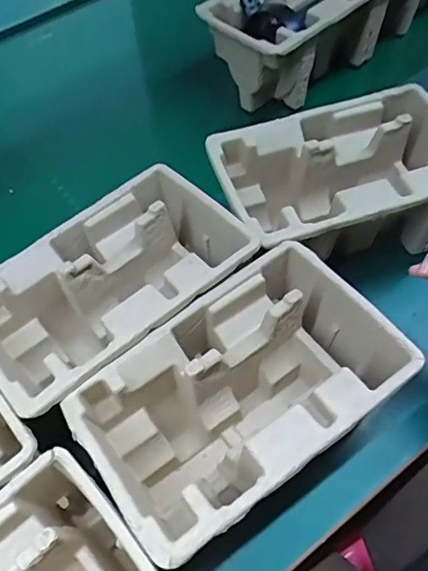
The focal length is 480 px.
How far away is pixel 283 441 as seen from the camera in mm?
310

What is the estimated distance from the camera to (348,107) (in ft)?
1.61

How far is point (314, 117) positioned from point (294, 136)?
28 mm

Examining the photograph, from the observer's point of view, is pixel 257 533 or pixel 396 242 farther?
pixel 396 242

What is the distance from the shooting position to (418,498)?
0.54m

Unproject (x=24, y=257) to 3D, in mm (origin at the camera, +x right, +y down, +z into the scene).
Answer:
(-160, -23, 405)

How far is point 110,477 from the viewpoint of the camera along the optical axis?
301mm

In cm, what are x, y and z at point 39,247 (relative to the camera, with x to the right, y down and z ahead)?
(-14.9, -3.2, 41.0)

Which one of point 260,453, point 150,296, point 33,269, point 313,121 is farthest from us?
point 313,121

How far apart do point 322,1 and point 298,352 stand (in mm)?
473

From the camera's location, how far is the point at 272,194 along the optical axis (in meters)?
0.50

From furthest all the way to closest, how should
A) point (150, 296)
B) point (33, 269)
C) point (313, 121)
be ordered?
1. point (313, 121)
2. point (33, 269)
3. point (150, 296)

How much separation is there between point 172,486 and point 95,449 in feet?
0.36

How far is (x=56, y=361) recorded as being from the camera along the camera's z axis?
0.34 metres

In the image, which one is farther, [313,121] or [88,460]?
[313,121]

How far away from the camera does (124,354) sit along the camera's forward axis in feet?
1.13

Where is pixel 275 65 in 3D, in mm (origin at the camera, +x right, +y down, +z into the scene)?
(70, -249, 573)

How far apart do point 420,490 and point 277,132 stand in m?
0.43

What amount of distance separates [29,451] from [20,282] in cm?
15.1

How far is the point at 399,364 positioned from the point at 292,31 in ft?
1.33

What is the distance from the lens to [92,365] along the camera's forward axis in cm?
33.4

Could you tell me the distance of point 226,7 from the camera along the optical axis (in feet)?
2.00

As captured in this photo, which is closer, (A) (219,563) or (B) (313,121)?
(A) (219,563)
